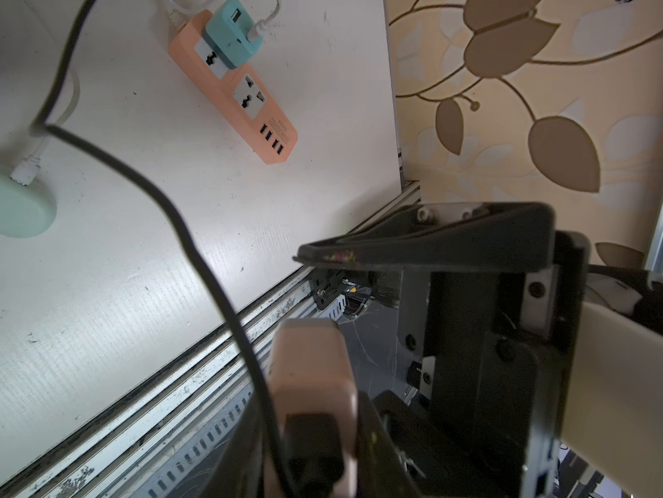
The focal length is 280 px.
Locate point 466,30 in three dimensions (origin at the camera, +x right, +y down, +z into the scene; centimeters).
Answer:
(24.6, -37.5, 52.9)

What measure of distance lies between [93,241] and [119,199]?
43 millimetres

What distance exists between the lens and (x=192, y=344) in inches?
12.68

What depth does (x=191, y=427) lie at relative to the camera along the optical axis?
33.3cm

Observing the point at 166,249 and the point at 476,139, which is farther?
the point at 476,139

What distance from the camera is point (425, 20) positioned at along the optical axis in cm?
55.8

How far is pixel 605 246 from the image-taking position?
54.5 cm

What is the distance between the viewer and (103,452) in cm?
26.5

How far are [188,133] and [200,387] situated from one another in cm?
28.6

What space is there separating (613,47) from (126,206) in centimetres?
67.6

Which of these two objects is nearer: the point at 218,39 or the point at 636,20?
the point at 218,39

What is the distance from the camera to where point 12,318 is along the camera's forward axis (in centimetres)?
20.6

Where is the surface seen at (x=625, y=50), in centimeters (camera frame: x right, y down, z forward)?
(41.9, -26.6, 43.1)

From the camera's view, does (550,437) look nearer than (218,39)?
Yes

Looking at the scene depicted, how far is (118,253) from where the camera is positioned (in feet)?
0.835

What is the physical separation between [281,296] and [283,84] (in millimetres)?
279

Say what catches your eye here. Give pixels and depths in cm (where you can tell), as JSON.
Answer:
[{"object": "teal adapter", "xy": [230, 34], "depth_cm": 24.3}, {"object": "pink power bank", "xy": [310, 370]}, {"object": "orange power strip", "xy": [242, 98], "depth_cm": 29.9}]

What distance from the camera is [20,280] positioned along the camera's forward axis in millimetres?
207
